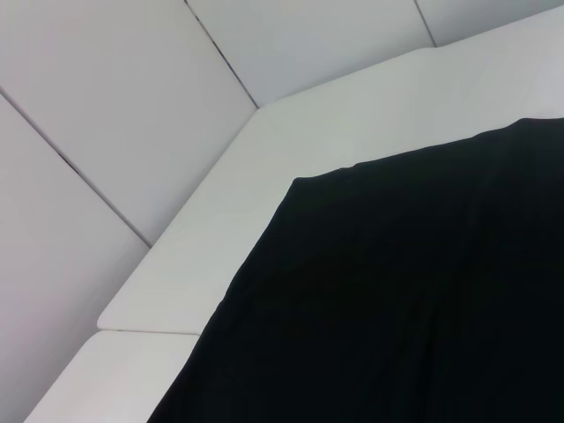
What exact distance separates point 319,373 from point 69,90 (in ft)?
2.00

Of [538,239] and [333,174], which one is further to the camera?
[333,174]

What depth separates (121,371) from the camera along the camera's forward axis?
0.68 m

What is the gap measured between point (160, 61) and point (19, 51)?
0.810ft

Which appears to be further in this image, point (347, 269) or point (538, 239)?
point (347, 269)

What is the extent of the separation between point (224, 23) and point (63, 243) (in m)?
0.49

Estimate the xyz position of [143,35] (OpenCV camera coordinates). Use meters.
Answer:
(-0.251, -0.309, 0.937)

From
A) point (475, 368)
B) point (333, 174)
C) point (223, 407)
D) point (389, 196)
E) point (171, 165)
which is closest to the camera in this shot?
point (475, 368)

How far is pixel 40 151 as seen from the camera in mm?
802

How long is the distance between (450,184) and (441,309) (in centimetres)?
17.3

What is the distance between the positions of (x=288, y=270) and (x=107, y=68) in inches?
19.58

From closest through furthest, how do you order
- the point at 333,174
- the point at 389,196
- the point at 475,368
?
the point at 475,368 → the point at 389,196 → the point at 333,174

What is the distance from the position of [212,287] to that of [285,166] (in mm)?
250

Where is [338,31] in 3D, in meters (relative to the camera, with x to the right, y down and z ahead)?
(0.091, -0.320, 0.945)

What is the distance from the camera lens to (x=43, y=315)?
79.7 centimetres

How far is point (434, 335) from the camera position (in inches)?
17.52

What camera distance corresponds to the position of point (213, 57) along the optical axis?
1053mm

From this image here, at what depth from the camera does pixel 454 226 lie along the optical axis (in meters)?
0.53

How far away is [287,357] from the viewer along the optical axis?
52.3 centimetres

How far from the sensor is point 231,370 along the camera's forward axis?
554 millimetres

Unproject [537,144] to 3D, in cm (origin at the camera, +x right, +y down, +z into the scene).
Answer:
(25.7, -7.1, 55.4)

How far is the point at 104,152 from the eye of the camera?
2.890 ft

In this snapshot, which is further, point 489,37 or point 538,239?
point 489,37
